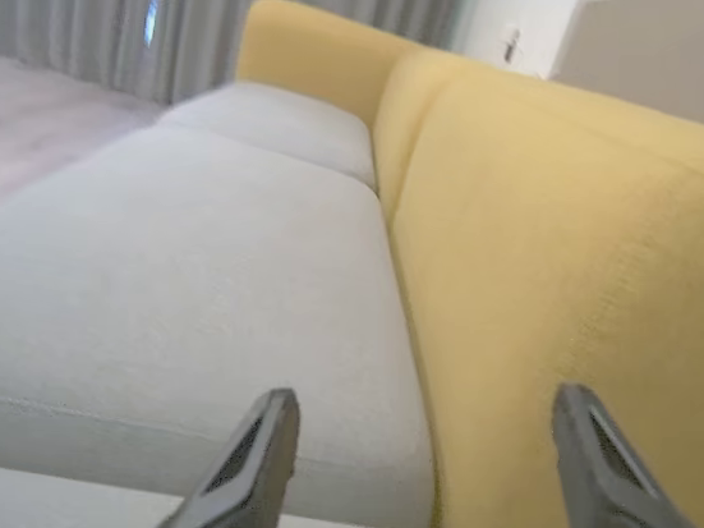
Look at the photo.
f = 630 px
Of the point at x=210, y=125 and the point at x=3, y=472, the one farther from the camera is the point at x=210, y=125.
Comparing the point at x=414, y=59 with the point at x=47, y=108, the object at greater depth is the point at x=47, y=108.
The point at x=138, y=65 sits 3.53 meters from the camera.
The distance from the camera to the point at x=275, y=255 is 0.85 meters.
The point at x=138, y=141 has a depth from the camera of 1.27 meters.
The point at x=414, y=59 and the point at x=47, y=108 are 1.57 meters apart.
